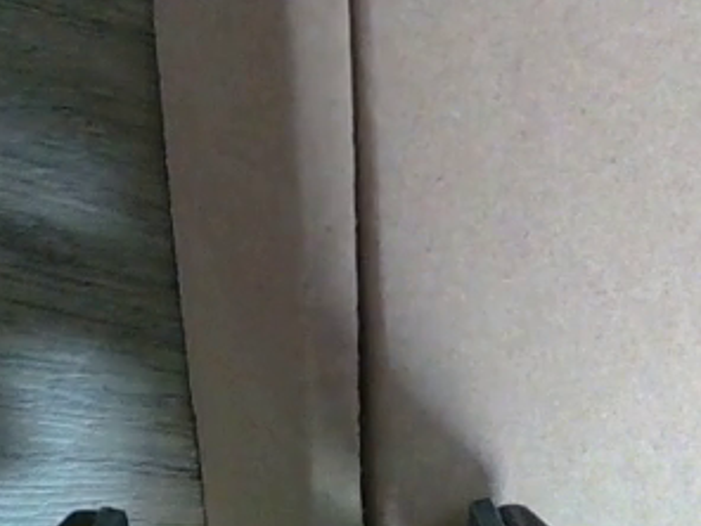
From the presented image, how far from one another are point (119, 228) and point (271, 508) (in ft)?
0.114

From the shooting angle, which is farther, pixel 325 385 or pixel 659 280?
pixel 659 280

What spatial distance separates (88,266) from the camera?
10.3 centimetres

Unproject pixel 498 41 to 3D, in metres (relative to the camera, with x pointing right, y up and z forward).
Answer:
(0.013, 0.020, 0.084)

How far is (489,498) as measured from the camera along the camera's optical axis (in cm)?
9.4

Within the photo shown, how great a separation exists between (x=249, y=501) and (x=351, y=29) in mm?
55

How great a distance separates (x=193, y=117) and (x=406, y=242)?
0.027m

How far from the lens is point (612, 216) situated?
98 mm

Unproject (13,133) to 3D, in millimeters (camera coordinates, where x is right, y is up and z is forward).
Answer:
(-35, 13, 93)

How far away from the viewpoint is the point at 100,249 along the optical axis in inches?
4.05

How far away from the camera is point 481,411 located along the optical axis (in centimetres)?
9.3

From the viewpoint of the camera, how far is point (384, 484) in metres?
0.089

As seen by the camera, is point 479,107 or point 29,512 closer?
point 479,107

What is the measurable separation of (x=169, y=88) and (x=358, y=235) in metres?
0.030

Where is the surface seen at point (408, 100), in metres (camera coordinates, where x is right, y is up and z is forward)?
(0.005, 0.014, 0.080)

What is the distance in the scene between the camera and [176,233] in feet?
0.348

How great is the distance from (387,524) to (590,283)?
0.106ft

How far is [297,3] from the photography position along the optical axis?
0.239ft

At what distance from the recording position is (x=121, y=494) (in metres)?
0.115

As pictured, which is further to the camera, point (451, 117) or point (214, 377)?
point (214, 377)

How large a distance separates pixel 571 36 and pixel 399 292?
0.030 metres
